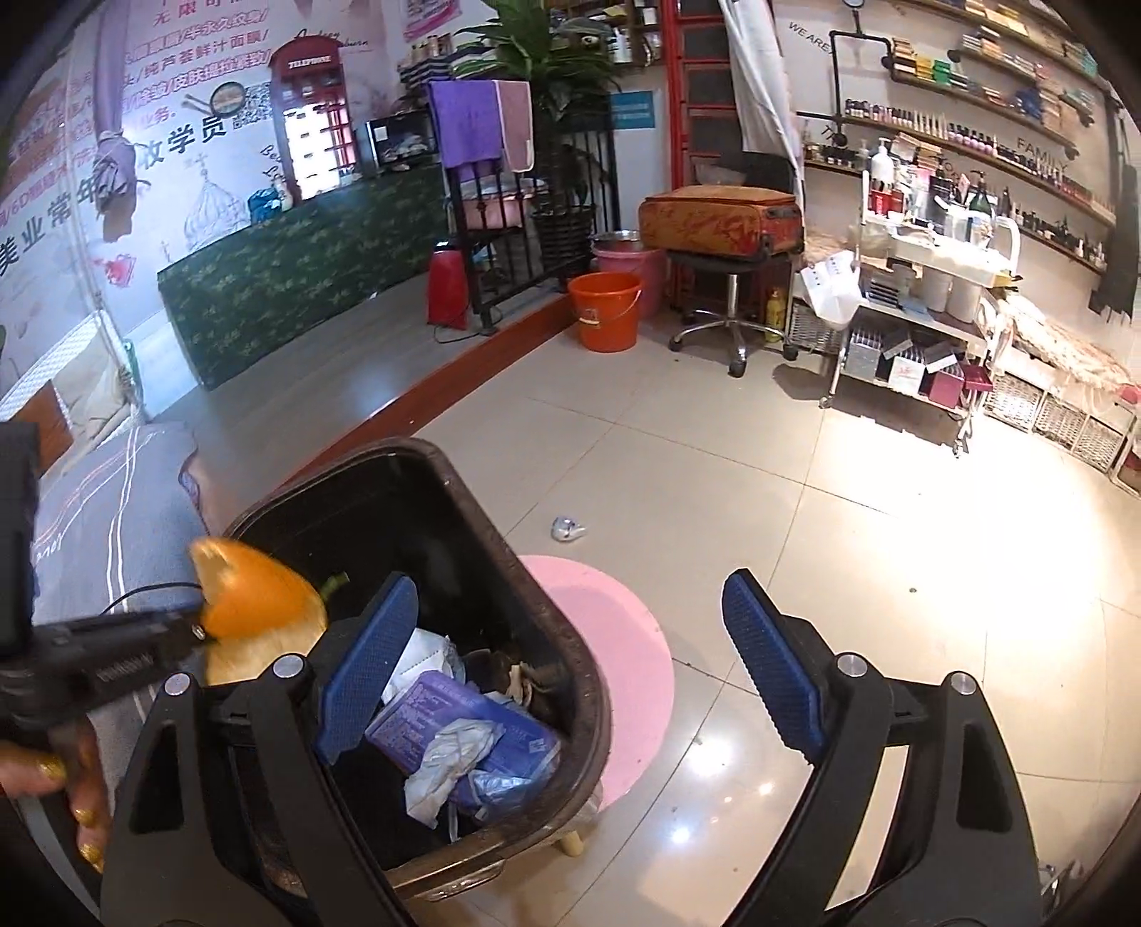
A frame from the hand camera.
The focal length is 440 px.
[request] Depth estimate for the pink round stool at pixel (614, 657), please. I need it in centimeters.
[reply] about 47.3 centimeters
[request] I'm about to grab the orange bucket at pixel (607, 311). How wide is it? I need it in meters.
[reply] about 0.267 meters
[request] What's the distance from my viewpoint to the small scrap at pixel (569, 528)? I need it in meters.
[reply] about 0.991 meters
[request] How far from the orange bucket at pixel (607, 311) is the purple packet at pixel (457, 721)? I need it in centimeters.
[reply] about 147.1 centimeters
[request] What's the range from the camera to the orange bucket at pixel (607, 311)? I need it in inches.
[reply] about 60.4 inches
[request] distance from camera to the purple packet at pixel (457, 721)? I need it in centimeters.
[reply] about 28.7 centimeters
